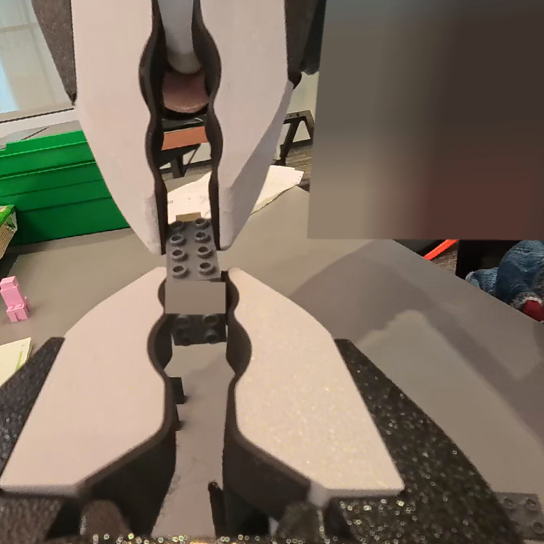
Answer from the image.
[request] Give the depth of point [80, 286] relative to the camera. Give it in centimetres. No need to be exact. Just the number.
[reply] 40
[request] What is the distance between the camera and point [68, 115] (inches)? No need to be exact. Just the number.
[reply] 140
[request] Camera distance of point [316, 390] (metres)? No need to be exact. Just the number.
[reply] 0.08
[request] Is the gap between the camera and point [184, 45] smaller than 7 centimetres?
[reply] nope
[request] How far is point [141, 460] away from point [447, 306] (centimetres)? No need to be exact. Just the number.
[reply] 30
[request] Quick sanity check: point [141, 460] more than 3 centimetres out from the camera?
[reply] yep
